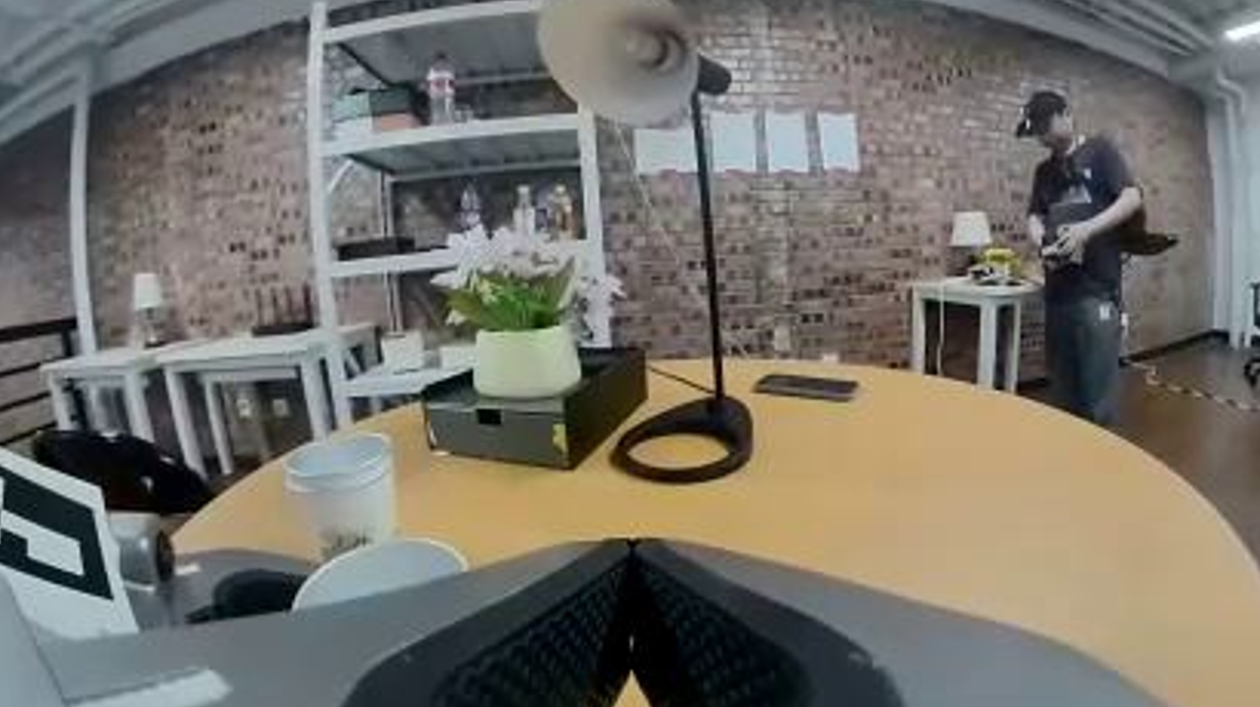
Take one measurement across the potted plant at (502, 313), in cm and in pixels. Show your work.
True size ≈ 17.7 cm
Endpoints: (433, 282), (576, 347)
Apparent size = √((576 - 433)² + (347 - 282)²) = 157 px
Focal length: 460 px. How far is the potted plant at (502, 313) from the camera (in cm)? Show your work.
Distance = focal length × true size / apparent size = 460 × 17.7 / 157 = 51.9 cm
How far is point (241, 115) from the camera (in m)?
1.842
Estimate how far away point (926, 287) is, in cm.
207.9
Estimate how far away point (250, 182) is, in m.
1.888
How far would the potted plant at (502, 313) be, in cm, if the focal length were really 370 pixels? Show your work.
Distance = focal length × true size / apparent size = 370 × 17.7 / 157 = 41.7 cm
